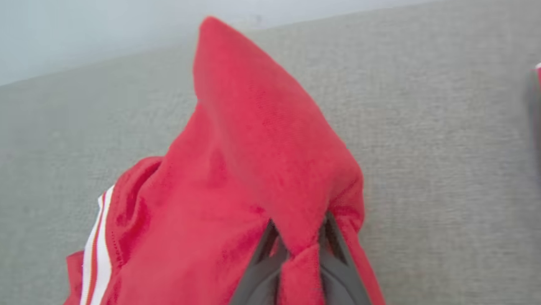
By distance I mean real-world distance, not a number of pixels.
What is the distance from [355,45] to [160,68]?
0.204 metres

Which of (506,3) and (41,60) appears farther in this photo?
(41,60)

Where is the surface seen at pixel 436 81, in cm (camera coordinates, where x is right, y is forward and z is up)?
(12.2, 21.8, 5.3)

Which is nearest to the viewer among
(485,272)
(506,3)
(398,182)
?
(485,272)

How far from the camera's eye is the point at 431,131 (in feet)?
0.641

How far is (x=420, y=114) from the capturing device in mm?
205

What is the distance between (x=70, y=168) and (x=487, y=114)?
0.334m

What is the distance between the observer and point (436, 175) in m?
0.178

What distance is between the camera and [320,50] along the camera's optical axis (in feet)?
0.917

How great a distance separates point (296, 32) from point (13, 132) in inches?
12.75

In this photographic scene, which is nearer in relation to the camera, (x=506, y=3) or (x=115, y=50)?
(x=506, y=3)

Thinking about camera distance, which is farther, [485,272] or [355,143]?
[355,143]

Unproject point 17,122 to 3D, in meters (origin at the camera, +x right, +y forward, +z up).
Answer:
(-0.284, 0.374, 0.033)

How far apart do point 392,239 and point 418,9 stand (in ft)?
0.738

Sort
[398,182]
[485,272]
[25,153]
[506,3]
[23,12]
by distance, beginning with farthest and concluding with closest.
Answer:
[23,12] → [25,153] → [506,3] → [398,182] → [485,272]

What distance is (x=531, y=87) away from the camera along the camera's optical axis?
19.2cm

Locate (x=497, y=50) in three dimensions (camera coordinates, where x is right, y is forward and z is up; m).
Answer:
(0.173, 0.220, 0.078)

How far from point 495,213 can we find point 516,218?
1.1cm

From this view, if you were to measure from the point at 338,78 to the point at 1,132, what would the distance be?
0.378m

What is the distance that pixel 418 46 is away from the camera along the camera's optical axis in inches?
9.72

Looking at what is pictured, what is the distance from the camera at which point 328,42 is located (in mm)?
284

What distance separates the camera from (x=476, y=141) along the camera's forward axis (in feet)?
0.597

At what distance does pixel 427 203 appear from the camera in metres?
0.170
